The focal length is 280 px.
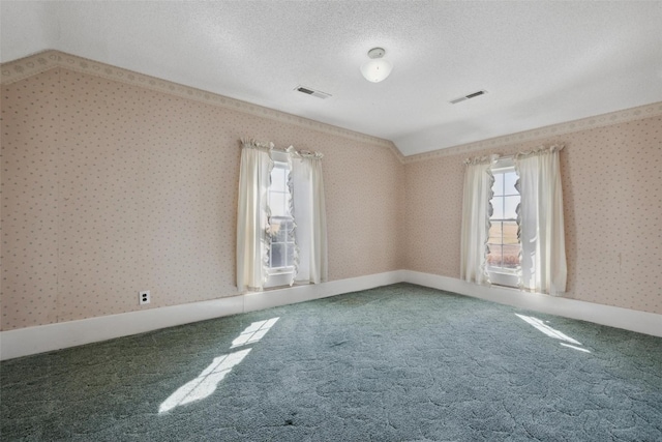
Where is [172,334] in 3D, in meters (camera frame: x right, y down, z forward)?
(-1.52, 1.09, 2.71)

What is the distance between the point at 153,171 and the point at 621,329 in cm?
511

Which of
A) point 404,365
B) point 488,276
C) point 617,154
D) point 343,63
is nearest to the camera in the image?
point 404,365

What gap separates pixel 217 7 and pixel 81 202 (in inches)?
80.1

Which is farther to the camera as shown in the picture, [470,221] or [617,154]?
[470,221]

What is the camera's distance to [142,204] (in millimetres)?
2807

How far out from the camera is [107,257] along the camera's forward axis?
2.63 m

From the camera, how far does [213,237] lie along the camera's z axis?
324 centimetres

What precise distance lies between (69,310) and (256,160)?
227cm

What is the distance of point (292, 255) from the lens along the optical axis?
12.8 feet

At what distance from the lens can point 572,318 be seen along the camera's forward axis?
3.30 m

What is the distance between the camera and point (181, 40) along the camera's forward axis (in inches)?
89.2

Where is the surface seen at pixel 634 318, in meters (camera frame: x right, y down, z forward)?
(3.16, 1.01, 2.94)

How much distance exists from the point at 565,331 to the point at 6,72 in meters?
5.54

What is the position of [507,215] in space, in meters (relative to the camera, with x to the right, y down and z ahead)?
(2.51, -0.07, 4.01)

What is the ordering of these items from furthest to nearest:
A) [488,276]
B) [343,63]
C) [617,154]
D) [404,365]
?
[488,276] → [617,154] → [343,63] → [404,365]

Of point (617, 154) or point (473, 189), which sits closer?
point (617, 154)

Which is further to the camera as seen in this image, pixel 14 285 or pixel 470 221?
pixel 470 221

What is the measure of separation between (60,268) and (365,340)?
2.76m

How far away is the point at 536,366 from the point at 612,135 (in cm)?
274

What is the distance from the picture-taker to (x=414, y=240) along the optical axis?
5129 mm

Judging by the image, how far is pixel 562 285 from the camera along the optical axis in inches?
132

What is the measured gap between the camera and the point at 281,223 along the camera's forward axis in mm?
3844
